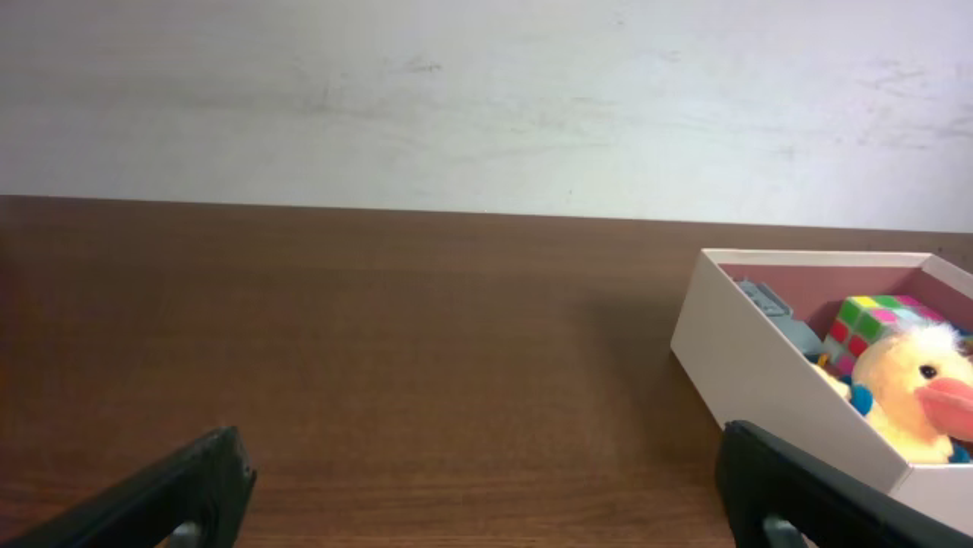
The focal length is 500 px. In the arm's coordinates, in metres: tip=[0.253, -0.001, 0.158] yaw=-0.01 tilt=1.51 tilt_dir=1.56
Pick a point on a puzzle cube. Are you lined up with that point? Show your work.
Puzzle cube: at (870, 314)
Where the gripper would land, going straight down: below the picture
Gap right in the picture: about 0.296 m
Gap up in the picture: about 0.242 m
Picture right, in the arm's axes = (cos(yaw), sin(yaw)) = (cos(-0.01), sin(-0.01)) = (1.000, -0.010)
Picture up, in the arm's axes = (-sin(yaw), cos(yaw)) = (0.010, 1.000)
Move = gap right * picture right + gap up * picture up = 0.296 * (1.000, -0.010) + 0.242 * (0.010, 1.000) = (0.298, 0.239) m
New position = tip + move = (0.253, -0.001) + (0.298, 0.239) = (0.551, 0.238) m
Distance to move = sqrt(0.298^2 + 0.239^2) = 0.382 m
Lined up (within 0.02 m)? 0.382 >= 0.02, so no
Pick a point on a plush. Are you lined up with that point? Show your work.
Plush: at (906, 388)
Where the gripper would land, going straight down: below the picture
Gap right in the picture: about 0.223 m
Gap up in the picture: about 0.126 m
Picture right, in the arm's axes = (cos(yaw), sin(yaw)) = (cos(-0.01), sin(-0.01)) = (1.000, -0.010)
Picture up, in the arm's axes = (-sin(yaw), cos(yaw)) = (0.010, 1.000)
Move = gap right * picture right + gap up * picture up = 0.223 * (1.000, -0.010) + 0.126 * (0.010, 1.000) = (0.224, 0.124) m
New position = tip + move = (0.253, -0.001) + (0.224, 0.124) = (0.477, 0.123) m
Distance to move = sqrt(0.224^2 + 0.124^2) = 0.256 m
Lined up (within 0.02 m)? 0.256 >= 0.02, so no
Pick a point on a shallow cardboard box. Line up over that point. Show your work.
Shallow cardboard box: at (757, 382)
Where the gripper would land, going straight down: below the picture
Gap right in the picture: about 0.178 m
Gap up in the picture: about 0.171 m
Picture right, in the arm's axes = (cos(yaw), sin(yaw)) = (cos(-0.01), sin(-0.01)) = (1.000, -0.010)
Picture up, in the arm's axes = (-sin(yaw), cos(yaw)) = (0.010, 1.000)
Move = gap right * picture right + gap up * picture up = 0.178 * (1.000, -0.010) + 0.171 * (0.010, 1.000) = (0.180, 0.169) m
New position = tip + move = (0.253, -0.001) + (0.180, 0.169) = (0.433, 0.168) m
Distance to move = sqrt(0.180^2 + 0.169^2) = 0.247 m
Lined up before moving (within 0.02 m)? 0.247 >= 0.02, so no
